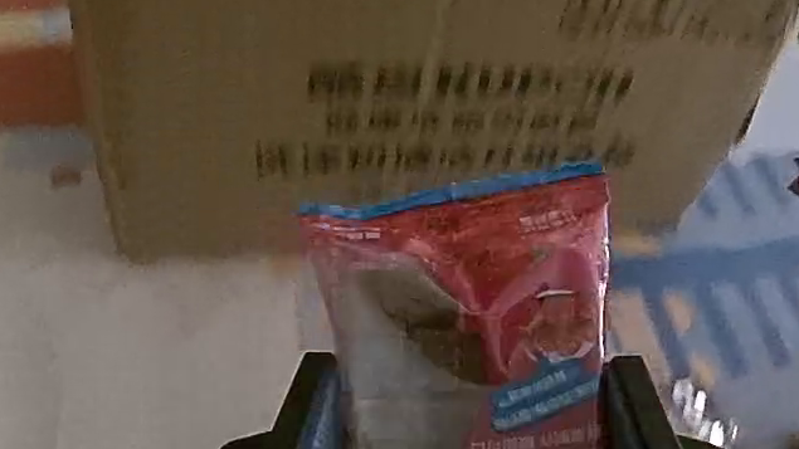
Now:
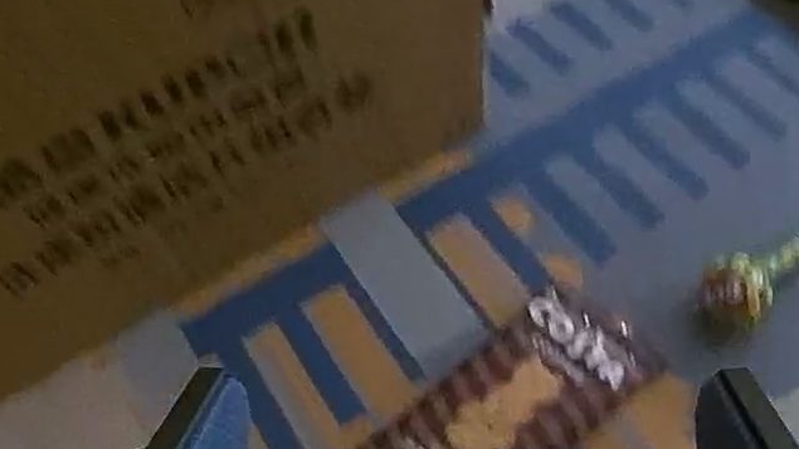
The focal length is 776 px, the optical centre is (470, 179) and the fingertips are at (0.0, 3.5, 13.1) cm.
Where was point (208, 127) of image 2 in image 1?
[506, 123]
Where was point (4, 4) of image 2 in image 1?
out of view
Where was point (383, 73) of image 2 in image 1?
[644, 150]
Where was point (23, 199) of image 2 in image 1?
[334, 100]
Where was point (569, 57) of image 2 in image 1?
[755, 205]
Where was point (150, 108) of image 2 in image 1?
[480, 84]
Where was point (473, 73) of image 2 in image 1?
[699, 184]
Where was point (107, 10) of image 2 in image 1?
out of view
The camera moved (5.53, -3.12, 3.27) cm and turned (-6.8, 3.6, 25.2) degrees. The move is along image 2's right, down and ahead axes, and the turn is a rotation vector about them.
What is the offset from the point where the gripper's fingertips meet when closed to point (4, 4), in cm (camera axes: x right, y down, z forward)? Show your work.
Same point in image 1: out of view, so can't triangulate
Depth by eye: about 14.5 cm
Right of the camera: about -10.2 cm
Down from the camera: about -3.9 cm
From the fingertips = (right, down, depth) - fingertips = (-10.2, -3.9, 14.5) - (0.0, 3.5, 13.1) = (-10.2, -7.4, 1.4) cm
Is that point where the fingertips would close? no
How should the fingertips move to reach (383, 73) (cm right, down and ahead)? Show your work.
Same point in image 1: (644, 150)
Lens distortion: small
With the camera's turn undone = (644, 150) rotated by (6.8, -3.6, -25.2) degrees = (548, -1)
Shift in x = 548 - 383 = 165 px
Pixels from centre = 548 - 470 = 78 px
Depth = (focal length * move right - pixels from centre * move ahead) / shift = (776 * 5.53 - 78 * 3.27) / 165 = (4291.28 - 255.06) / 165 = 4036.22 / 165 = 24.5 cm
Right of the camera = (x - centre x) * depth / focal length = (383 - 470) * 24.5 / 776 = -2.7 cm
Down from the camera = (y - centre y) * depth / focal length = (73 - 179) * 24.5 / 776 = -3.3 cm
From the fingertips = (right, down, depth) - fingertips = (-2.7, -3.3, 24.5) - (0.0, 3.5, 13.1) = (-2.7, -6.8, 11.4) cm
Is that point where the fingertips would close? no
